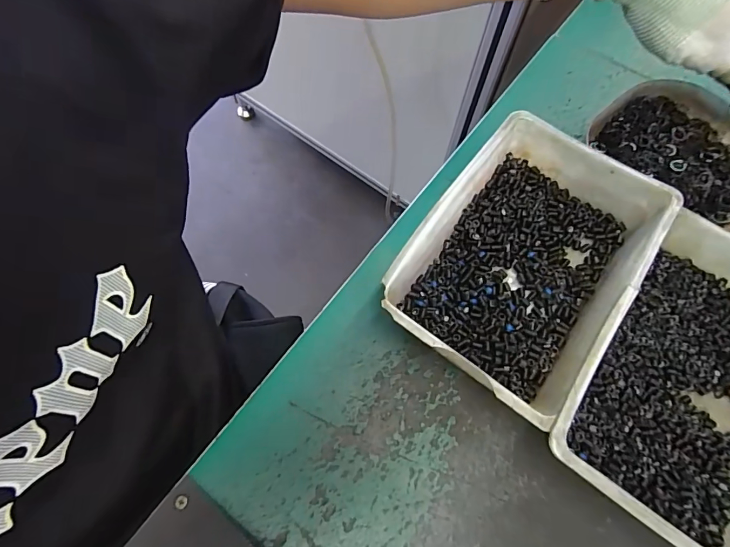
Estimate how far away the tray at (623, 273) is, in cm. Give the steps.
Endpoints: (593, 150), (456, 367)
Actual span ~ 19.0 cm
Span in pixels = sqrt((593 - 456)**2 + (367 - 150)**2) = 257 px
Focal length ~ 430 px
Distance from the camera = focal length * actual span / span in pixels = 430 * 19.0 / 257 = 31.8 cm
